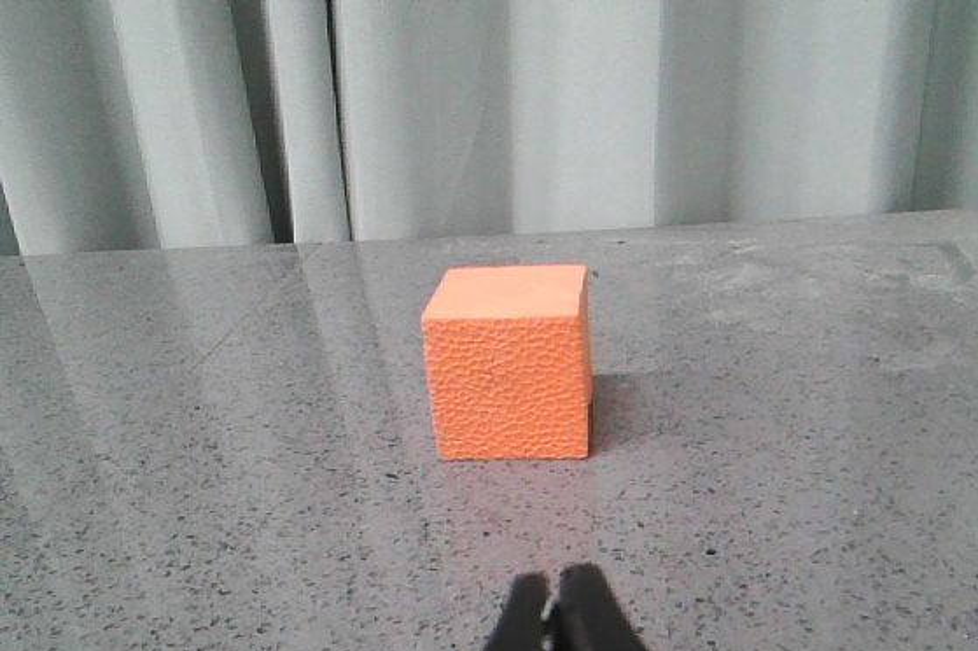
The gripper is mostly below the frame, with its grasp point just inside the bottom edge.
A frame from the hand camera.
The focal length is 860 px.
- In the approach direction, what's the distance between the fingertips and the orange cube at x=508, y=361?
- The orange cube at x=508, y=361 is 20.5 cm ahead.
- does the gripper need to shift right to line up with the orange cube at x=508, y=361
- No.
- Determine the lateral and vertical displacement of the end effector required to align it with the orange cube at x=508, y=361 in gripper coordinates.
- Shift 2.2 cm to the left and 2.8 cm down.
